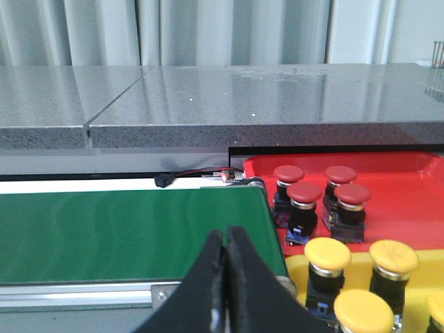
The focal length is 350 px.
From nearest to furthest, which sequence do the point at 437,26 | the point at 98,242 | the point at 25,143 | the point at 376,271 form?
the point at 376,271 → the point at 98,242 → the point at 25,143 → the point at 437,26

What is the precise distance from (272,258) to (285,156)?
0.305 metres

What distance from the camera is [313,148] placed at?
1.947 feet

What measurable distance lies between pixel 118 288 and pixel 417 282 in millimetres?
289

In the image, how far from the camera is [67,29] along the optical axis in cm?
112.1

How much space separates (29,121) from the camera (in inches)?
22.67

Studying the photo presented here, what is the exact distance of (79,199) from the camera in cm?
40.1

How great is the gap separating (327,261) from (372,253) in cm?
4.4

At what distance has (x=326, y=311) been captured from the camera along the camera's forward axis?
30.6 centimetres

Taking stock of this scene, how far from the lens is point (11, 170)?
60.3cm

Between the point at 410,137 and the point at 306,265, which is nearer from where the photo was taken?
the point at 306,265

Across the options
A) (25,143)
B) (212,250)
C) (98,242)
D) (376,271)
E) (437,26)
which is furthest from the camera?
(437,26)

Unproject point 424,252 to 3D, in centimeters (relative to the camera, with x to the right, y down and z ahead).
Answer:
(20.7, 8.8, 36.9)

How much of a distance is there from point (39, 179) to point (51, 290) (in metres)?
0.375

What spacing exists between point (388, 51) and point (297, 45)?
277 millimetres

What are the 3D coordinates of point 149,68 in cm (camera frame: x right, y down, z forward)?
(-21.7, -29.2, 105.4)

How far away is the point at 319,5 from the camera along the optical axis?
1.085m

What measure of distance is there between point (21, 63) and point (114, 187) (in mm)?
814

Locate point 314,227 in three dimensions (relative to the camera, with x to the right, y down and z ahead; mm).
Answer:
(106, 70, 410)

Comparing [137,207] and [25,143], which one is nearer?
[137,207]

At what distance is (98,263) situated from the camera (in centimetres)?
30.4

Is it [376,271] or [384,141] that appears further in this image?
[384,141]

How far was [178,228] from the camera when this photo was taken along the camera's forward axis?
0.346 meters
